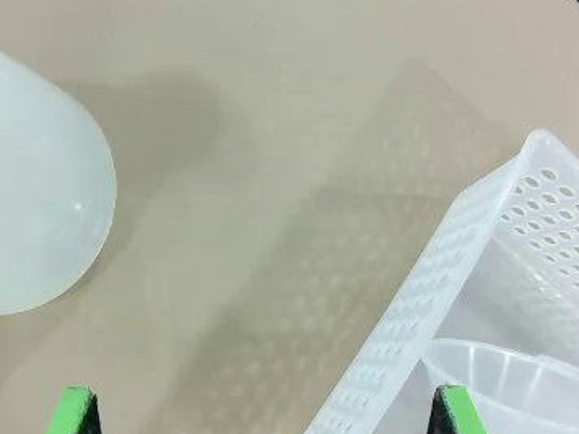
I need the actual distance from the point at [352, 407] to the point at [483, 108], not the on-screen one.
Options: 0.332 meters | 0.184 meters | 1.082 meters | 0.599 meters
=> 0.184 meters
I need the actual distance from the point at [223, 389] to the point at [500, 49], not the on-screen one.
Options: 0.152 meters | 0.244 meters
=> 0.244 meters
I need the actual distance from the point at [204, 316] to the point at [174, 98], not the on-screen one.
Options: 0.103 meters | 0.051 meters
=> 0.103 meters
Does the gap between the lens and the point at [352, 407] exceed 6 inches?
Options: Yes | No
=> Yes
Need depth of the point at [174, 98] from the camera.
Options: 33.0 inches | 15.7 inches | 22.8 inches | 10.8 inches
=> 10.8 inches
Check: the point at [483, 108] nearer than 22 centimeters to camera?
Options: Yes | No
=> No
